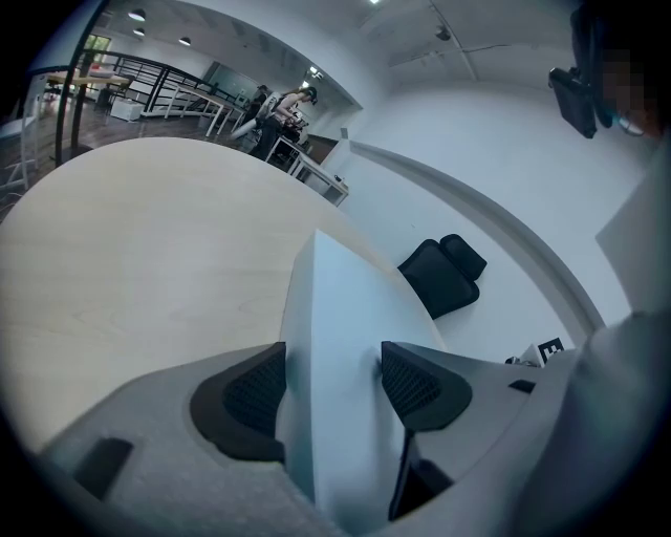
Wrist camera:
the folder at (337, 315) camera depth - 0.11 meters.
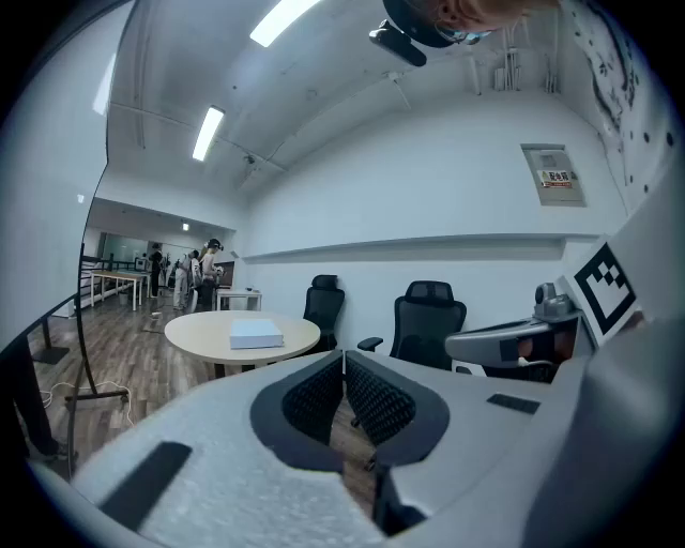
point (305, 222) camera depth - 2.03 meters.
